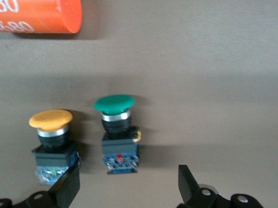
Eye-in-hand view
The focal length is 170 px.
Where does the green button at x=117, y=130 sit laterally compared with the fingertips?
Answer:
Left: 0.012 meters
